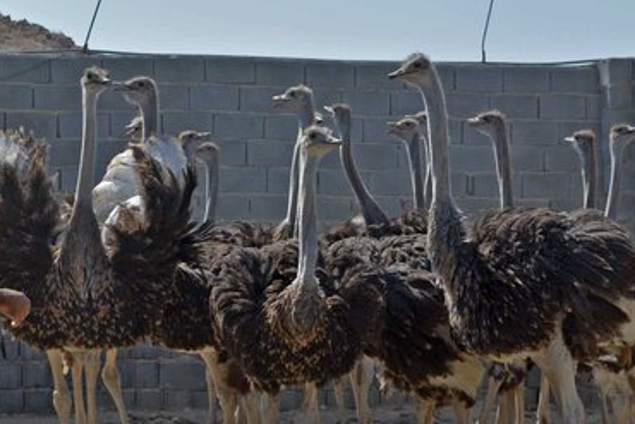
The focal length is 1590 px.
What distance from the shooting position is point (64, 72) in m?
11.8

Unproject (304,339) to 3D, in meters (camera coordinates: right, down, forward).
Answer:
(-0.06, 0.60, 7.52)

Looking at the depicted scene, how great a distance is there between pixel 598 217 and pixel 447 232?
77 centimetres

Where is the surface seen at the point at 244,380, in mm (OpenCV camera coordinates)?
(-398, 920, 8695)

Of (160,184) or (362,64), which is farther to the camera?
(362,64)

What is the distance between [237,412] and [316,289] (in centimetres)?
196

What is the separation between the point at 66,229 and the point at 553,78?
5.17 meters

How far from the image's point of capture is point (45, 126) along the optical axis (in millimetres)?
11787

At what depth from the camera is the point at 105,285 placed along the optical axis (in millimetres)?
8500

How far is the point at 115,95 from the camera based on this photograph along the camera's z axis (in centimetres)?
1194

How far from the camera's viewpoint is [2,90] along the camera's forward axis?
11748 mm

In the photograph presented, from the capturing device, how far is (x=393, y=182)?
1238 cm

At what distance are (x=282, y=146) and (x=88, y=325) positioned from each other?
12.9 ft

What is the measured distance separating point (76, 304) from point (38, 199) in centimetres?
69

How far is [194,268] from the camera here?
8917mm

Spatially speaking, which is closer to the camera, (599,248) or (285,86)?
(599,248)

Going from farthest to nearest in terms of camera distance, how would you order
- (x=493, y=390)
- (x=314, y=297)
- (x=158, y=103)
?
(x=158, y=103) > (x=493, y=390) > (x=314, y=297)

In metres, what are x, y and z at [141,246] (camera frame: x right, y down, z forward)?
(-0.96, 0.19, 8.70)

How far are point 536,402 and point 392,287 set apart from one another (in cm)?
443

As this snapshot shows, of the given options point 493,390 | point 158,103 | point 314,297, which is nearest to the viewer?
point 314,297

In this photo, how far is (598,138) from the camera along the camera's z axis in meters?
12.6

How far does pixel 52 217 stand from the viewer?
8.79 m
